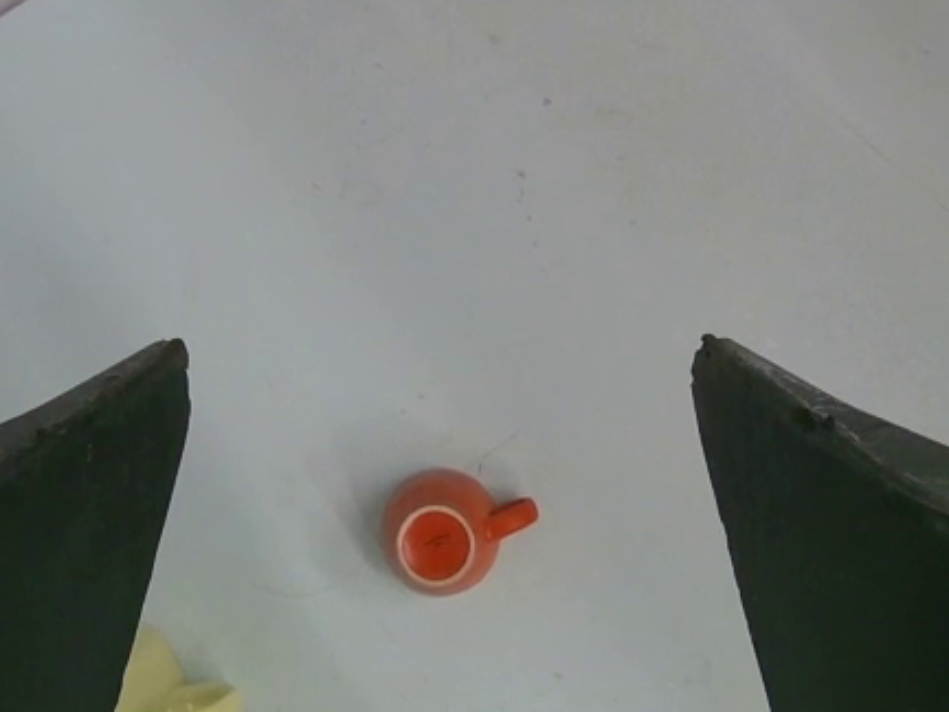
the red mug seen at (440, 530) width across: 6.1cm
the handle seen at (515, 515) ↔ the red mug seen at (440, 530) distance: 4.6cm
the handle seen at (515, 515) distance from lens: 44.1cm
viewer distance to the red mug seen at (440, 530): 41.5cm
